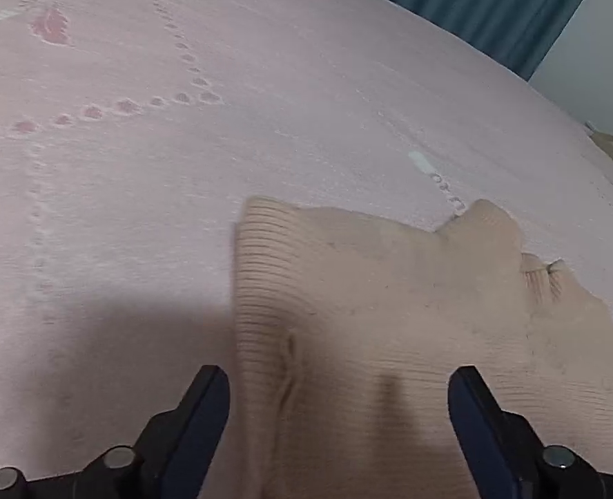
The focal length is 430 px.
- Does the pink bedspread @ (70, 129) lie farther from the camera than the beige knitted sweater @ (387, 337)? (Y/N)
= Y
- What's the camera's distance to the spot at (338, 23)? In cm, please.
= 62.1
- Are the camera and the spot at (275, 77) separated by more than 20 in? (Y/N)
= N
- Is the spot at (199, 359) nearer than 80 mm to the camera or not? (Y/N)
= N
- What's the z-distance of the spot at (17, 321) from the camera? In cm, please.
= 12.6
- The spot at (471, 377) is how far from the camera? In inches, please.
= 4.1
